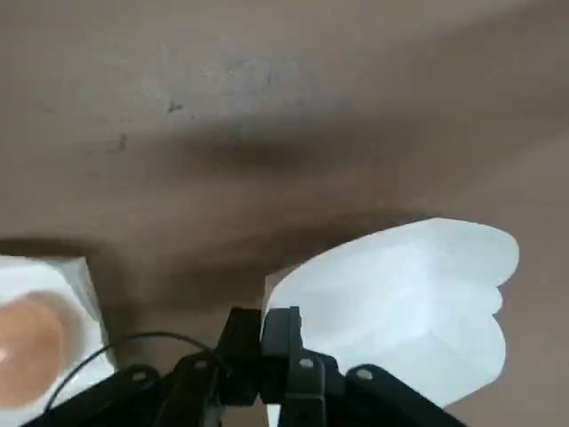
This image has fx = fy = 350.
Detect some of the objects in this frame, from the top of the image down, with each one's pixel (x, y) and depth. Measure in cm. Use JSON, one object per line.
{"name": "white square container", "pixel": [66, 284], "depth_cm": 18.3}
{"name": "brown egg", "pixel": [32, 334], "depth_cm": 17.7}

